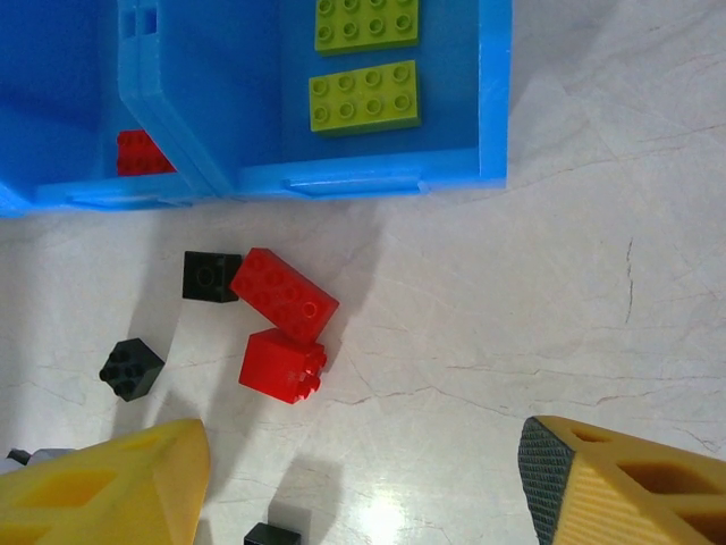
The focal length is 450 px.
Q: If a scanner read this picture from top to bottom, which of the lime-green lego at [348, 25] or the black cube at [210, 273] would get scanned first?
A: the lime-green lego
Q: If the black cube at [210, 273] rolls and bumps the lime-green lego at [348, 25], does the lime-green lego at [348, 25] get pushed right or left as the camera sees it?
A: right
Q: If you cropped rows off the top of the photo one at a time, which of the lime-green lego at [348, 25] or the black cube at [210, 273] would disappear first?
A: the lime-green lego
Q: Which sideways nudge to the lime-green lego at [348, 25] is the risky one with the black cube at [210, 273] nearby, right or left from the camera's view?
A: left
